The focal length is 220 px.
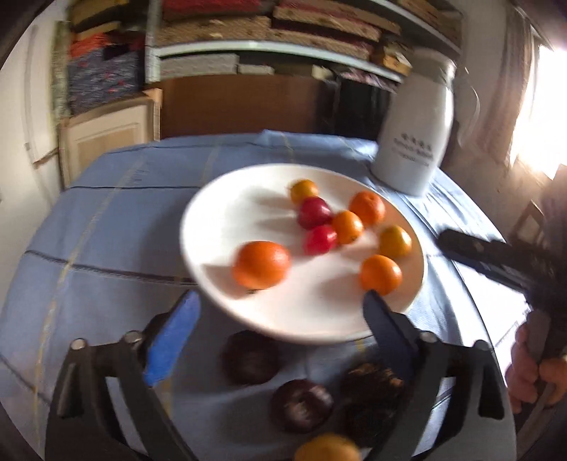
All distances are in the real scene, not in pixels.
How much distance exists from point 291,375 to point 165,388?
9.7cm

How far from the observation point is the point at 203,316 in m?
0.166

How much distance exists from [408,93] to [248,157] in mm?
333

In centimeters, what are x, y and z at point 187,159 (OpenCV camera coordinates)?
(-17.5, -14.1, 37.1)

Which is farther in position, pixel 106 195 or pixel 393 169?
pixel 393 169

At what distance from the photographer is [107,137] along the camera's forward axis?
0.744 metres

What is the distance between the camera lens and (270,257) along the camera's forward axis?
159 mm

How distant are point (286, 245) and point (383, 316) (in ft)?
0.506

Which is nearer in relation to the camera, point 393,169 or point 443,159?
point 393,169

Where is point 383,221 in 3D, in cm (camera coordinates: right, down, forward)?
(13.5, -1.6, 26.2)

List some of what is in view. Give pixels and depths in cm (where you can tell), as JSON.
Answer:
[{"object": "window", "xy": [535, 110]}, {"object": "plate", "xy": [227, 220], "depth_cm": 24.1}]

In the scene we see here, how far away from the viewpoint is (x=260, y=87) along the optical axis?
0.869 m

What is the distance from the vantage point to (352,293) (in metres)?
0.190

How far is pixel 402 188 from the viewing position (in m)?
0.371

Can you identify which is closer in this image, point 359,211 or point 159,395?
point 159,395

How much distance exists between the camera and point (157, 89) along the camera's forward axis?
725mm

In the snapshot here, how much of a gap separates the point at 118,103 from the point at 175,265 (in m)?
1.055

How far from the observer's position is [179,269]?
197 mm
